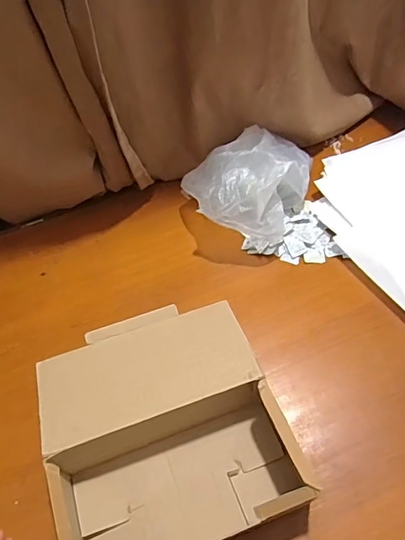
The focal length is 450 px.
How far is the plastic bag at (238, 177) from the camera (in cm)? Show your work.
Edge pixels: (205, 158), (302, 207)
True size ≈ 18.2 cm
Apparent size = √((302 - 205)² + (207 - 158)²) = 109 px
Distance = focal length × true size / apparent size = 450 × 18.2 / 109 = 75.1 cm
